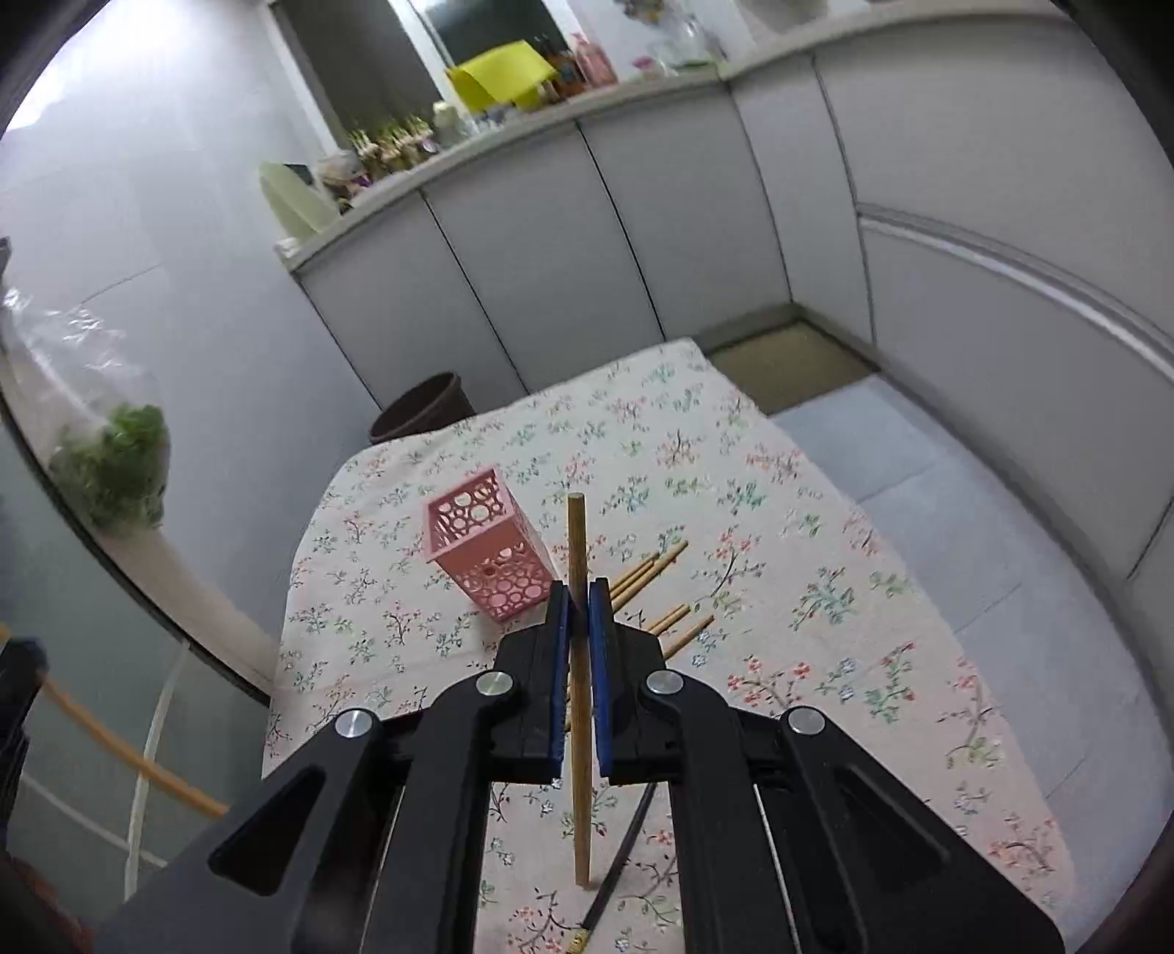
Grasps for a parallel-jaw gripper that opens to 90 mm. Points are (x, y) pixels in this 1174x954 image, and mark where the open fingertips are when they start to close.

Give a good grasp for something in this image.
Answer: [[442, 584], [537, 528]]

